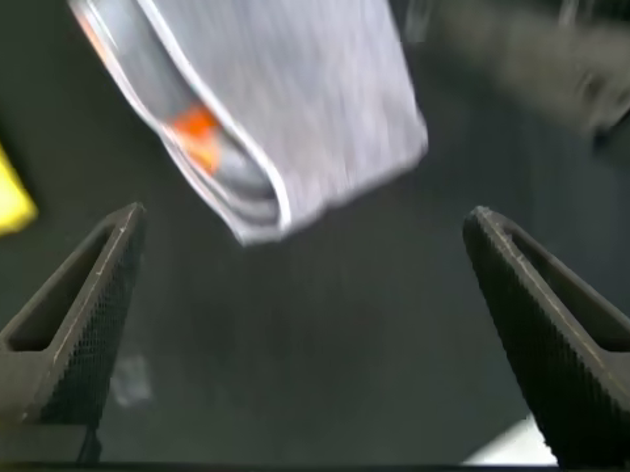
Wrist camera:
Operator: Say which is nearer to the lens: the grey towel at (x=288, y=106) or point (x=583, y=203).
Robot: The grey towel at (x=288, y=106).
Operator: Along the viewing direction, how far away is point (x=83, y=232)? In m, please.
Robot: 0.218m.
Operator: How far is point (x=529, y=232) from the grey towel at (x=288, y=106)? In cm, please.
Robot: 29.4cm.
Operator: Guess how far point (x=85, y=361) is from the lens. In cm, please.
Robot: 7.6cm.
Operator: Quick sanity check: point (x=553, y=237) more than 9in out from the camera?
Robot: Yes.
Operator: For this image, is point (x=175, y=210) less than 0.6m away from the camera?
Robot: Yes.
